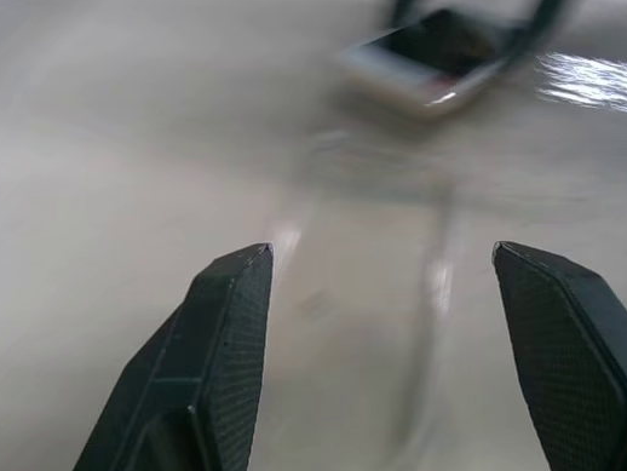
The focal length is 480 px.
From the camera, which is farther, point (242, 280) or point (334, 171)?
point (334, 171)

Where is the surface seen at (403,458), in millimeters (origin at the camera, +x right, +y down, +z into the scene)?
(23, 58, 122)

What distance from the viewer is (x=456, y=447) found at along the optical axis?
0.12 meters

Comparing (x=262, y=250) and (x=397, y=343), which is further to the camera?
(x=397, y=343)

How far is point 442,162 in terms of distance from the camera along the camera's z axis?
197 millimetres

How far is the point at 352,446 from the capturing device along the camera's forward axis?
0.407 ft

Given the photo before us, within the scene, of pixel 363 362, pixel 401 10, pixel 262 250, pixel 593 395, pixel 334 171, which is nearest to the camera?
pixel 593 395

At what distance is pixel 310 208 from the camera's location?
0.590 ft

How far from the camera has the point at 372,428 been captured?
0.418 feet

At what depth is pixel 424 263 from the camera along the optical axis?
0.16m

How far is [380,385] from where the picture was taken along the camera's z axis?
13.5 cm

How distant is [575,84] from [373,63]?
110 millimetres

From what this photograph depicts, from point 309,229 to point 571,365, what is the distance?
0.12m

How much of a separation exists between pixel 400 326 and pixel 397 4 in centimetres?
17.1

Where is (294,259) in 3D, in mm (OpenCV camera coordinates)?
(-6, 8, 164)

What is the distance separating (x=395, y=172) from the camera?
19.3 cm

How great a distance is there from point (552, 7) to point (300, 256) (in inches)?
6.17

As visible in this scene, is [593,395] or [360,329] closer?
[593,395]

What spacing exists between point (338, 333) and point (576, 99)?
0.569 feet

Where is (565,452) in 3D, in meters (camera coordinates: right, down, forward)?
(0.038, 0.033, 0.070)

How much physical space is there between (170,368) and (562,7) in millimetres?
223

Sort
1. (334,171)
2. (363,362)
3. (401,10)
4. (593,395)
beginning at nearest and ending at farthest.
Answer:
(593,395)
(363,362)
(334,171)
(401,10)

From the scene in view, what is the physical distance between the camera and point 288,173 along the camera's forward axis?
19.3cm
